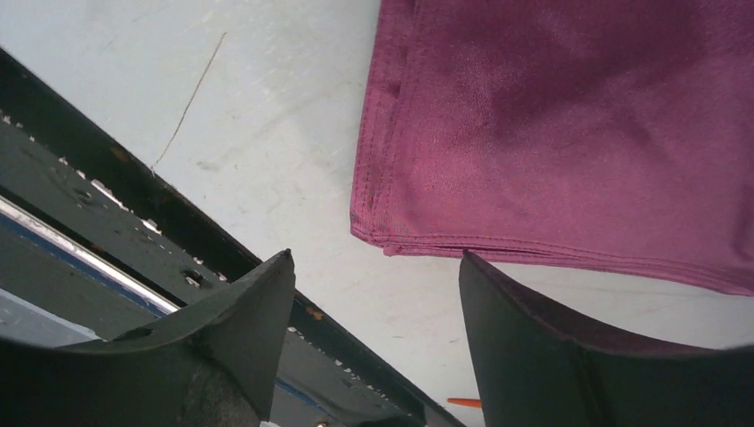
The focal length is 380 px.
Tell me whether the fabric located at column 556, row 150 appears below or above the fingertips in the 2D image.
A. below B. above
B
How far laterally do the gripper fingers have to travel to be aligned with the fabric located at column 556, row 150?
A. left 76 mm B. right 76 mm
B
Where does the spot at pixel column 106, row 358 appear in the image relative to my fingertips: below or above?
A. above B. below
B
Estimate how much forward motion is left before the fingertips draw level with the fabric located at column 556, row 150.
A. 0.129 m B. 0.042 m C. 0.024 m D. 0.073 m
B
